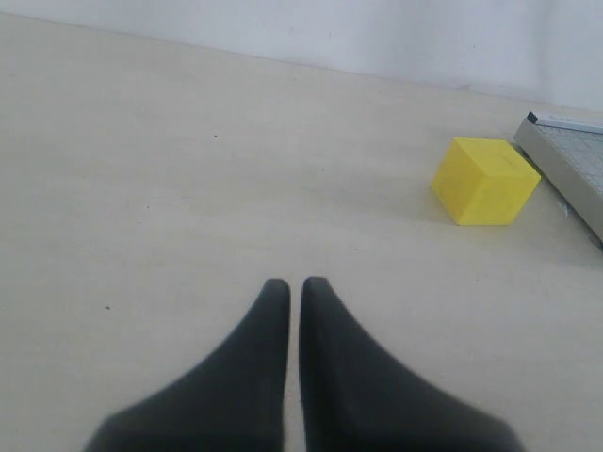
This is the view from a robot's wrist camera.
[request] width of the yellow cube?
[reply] 3.3 inches
